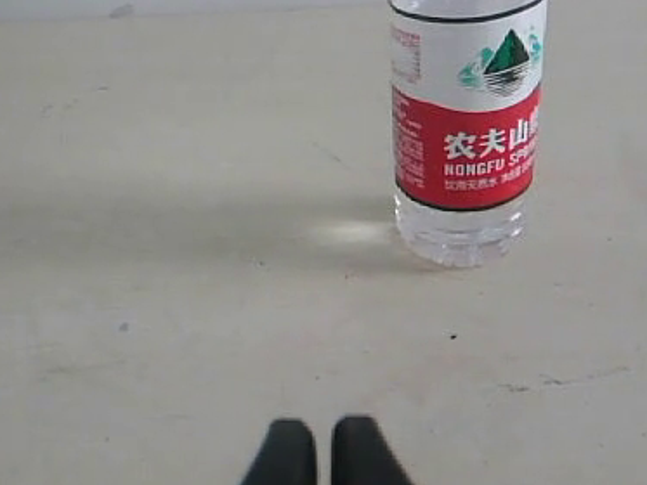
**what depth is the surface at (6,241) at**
45.1 cm.

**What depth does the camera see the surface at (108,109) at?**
55.9 cm.

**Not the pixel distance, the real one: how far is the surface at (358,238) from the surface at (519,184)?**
8.8 cm.

